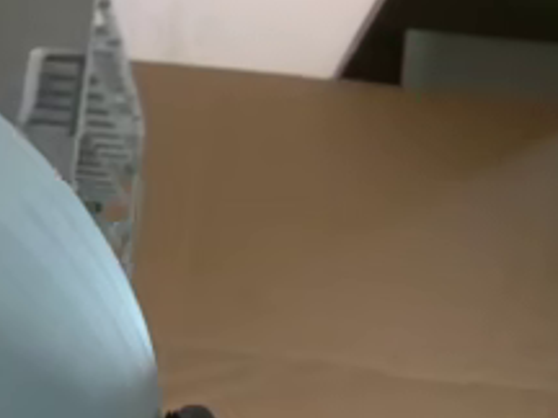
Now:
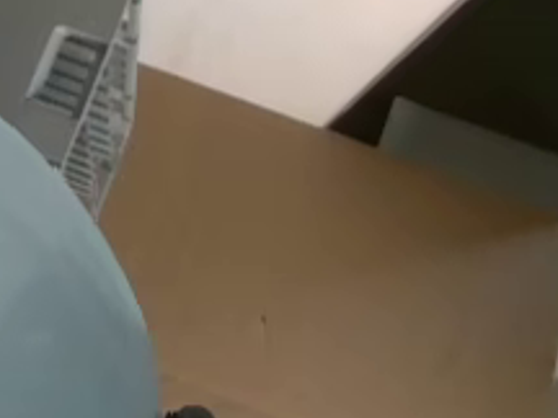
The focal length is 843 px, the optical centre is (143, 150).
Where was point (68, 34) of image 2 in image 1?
[46, 54]
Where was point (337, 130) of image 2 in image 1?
[349, 77]
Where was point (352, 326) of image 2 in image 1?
[411, 264]
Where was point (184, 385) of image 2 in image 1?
[260, 362]
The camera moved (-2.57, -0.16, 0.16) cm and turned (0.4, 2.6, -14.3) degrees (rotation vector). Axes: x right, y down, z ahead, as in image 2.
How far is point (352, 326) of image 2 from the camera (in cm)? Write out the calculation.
Same point in image 1: (411, 264)
Lens distortion: small
Without the rotation = (411, 264) rotated by (-0.4, -2.6, 14.3) degrees = (334, 326)
Shift in x = 334 - 352 = -18 px
Pixels from centre = 334 - 143 = 191 px
Depth = (focal length · move right - pixels from centre · move ahead) / shift = (843 · (-2.57) - 191 · 0.16) / (-18) = (-2166.51 - 30.56) / (-18) = -2197.07 / (-18) = 122.1 cm
